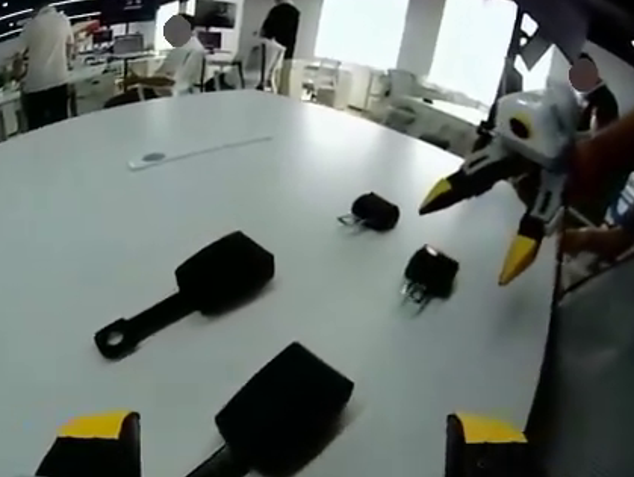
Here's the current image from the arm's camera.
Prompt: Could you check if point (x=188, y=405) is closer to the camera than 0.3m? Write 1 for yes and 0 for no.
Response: 1

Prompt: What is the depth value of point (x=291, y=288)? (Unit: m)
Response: 0.278m

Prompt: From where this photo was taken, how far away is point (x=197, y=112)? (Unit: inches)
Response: 30.2in

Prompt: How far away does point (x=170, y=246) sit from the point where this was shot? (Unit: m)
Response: 0.296m

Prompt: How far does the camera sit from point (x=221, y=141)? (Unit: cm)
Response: 58.0cm

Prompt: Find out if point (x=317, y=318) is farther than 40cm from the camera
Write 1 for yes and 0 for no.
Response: 0

